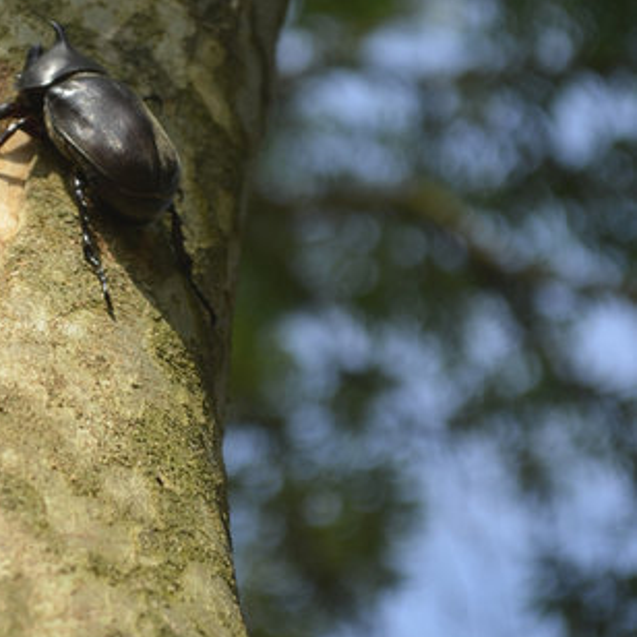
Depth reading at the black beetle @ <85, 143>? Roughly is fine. 328 millimetres
